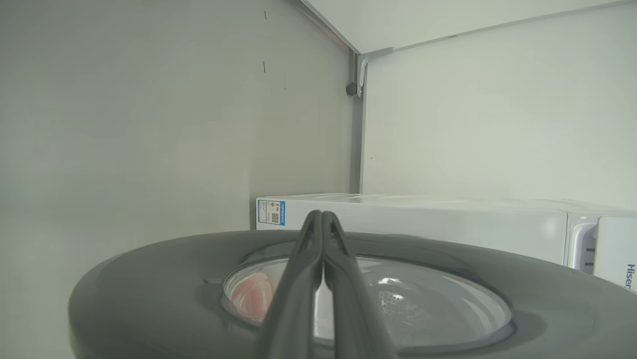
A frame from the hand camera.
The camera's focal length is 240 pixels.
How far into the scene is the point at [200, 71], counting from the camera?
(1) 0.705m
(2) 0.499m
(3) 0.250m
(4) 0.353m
2
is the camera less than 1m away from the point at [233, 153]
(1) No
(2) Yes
2
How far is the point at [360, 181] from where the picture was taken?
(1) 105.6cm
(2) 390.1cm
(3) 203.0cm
1
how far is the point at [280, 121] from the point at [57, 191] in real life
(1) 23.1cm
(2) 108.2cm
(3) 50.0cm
3
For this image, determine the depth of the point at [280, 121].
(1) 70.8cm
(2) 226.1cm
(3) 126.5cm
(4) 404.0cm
1
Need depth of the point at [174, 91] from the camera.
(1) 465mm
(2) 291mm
1
